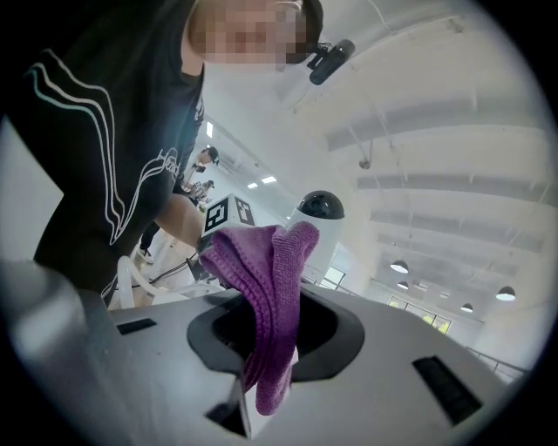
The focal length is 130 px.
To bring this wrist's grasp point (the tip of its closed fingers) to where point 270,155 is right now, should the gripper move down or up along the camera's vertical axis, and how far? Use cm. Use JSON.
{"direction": "up", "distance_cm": 148.0}

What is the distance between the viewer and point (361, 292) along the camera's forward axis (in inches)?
252.99

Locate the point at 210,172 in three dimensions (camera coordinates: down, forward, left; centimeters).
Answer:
(-285.0, 704.9, 404.8)

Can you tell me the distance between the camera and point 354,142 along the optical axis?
7.510 ft

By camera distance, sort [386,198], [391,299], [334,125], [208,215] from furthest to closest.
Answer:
1. [391,299]
2. [386,198]
3. [334,125]
4. [208,215]

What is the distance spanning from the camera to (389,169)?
8.002ft

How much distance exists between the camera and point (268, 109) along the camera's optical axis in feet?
7.460

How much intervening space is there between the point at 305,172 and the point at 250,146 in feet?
4.773

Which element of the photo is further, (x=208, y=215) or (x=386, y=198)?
(x=386, y=198)

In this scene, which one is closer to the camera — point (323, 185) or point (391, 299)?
point (323, 185)

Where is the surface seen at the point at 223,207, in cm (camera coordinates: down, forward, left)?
(-2.1, 20.4, 9.0)

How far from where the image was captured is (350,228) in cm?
441.5

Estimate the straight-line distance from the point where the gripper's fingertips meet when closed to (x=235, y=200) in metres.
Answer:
0.158

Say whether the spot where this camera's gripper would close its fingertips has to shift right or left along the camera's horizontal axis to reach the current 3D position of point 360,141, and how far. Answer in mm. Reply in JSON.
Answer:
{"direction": "right", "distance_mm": 1710}

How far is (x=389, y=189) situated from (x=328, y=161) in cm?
180.0

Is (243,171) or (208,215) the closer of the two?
(208,215)

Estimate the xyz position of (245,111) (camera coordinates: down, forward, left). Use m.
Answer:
(-2.221, 2.184, 0.678)

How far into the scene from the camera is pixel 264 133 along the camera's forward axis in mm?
2474

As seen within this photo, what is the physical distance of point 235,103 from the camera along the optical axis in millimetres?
2053

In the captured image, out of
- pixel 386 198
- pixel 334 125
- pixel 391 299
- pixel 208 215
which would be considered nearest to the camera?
pixel 208 215

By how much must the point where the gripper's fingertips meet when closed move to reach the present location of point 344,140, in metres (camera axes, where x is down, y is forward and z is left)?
(-1.819, 2.347, -1.459)

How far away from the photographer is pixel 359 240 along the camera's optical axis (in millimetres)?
4851

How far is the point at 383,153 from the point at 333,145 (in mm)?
1145

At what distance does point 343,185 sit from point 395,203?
1.695 m

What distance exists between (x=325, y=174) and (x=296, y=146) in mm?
1127

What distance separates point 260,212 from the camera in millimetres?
8393

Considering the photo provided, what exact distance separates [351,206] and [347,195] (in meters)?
0.464
